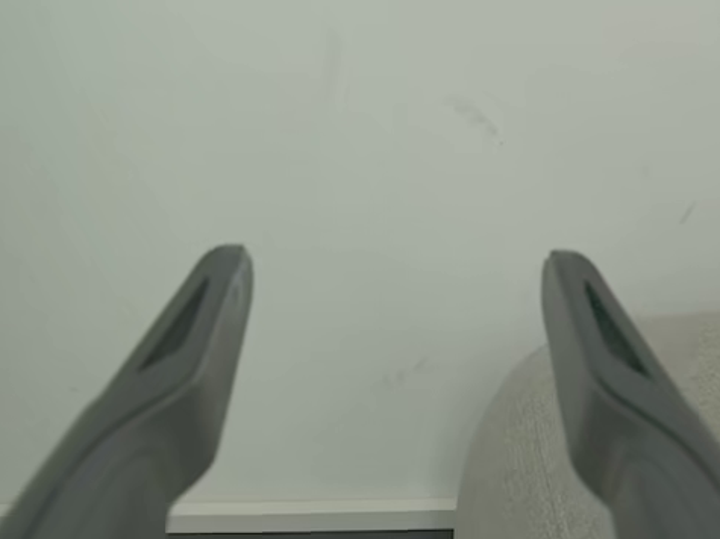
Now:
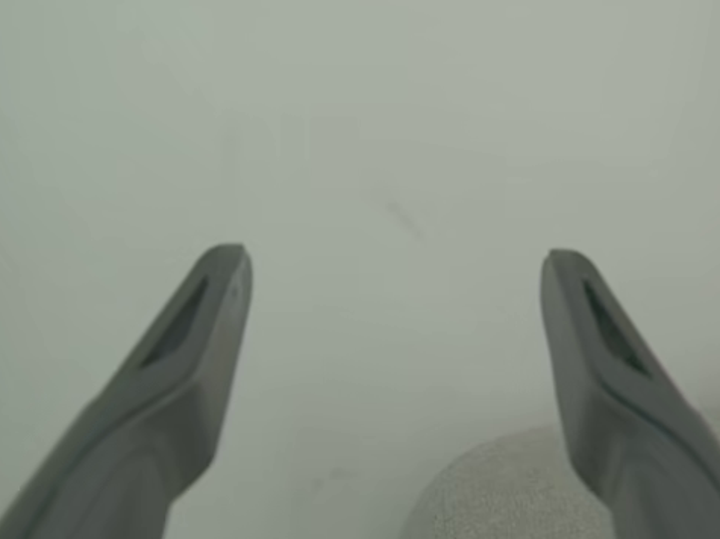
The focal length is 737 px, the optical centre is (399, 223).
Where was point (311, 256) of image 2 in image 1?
[393, 163]
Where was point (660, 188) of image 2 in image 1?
out of view
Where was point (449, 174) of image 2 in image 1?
[525, 83]
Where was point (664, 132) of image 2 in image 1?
out of view
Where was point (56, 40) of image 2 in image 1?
out of view
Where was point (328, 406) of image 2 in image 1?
[407, 304]
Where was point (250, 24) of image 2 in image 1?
out of view
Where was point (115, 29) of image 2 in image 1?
out of view
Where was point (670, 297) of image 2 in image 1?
out of view
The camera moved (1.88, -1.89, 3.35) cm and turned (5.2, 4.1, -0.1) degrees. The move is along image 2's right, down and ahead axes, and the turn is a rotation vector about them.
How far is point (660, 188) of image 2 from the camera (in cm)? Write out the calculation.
In image 1: out of view, so can't triangulate
Depth by eye ~ 52.3 cm
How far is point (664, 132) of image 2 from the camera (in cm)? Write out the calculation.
In image 1: out of view, so can't triangulate
Depth by eye ~ 51.0 cm
